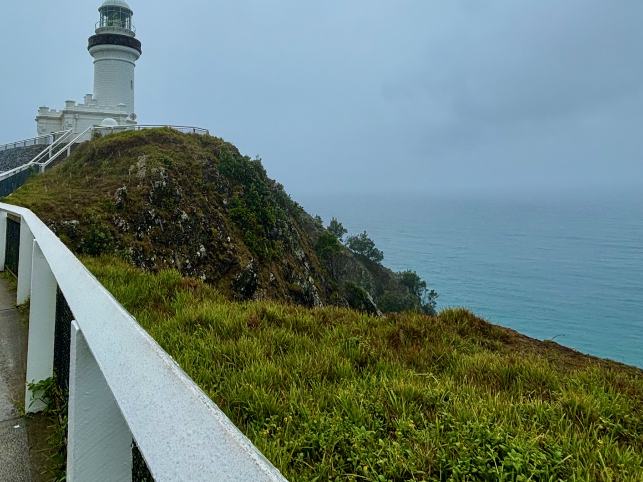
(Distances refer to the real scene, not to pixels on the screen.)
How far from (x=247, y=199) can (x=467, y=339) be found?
75.7ft

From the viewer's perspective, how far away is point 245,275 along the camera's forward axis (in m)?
21.4

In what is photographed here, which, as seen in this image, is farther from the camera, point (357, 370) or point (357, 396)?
point (357, 370)

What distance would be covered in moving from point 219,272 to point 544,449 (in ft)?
64.5

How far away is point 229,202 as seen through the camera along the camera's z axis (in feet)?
83.6

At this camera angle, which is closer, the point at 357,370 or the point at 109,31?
the point at 357,370

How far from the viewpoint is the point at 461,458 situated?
225 cm

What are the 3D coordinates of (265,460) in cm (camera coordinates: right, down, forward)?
(-10, 38, 77)

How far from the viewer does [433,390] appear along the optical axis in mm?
2957

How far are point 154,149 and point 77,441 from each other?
2519cm

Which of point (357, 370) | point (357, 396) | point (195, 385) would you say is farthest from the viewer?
point (357, 370)

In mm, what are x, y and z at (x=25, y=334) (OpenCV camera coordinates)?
(-2939, 922, 4006)

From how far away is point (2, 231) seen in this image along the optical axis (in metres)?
6.43

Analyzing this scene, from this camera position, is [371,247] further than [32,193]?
Yes

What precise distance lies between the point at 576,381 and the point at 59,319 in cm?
380

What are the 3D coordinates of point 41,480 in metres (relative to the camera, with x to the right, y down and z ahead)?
(-1.48, 1.25, 2.21)

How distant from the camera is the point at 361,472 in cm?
219

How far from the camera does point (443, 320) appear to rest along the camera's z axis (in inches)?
206

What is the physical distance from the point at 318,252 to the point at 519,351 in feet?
123

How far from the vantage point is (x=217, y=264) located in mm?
21120

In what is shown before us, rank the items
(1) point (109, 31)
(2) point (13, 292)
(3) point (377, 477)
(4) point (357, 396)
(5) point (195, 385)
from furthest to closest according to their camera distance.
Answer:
1. (1) point (109, 31)
2. (2) point (13, 292)
3. (4) point (357, 396)
4. (3) point (377, 477)
5. (5) point (195, 385)

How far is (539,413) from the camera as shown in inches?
109

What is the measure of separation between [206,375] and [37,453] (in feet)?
3.42
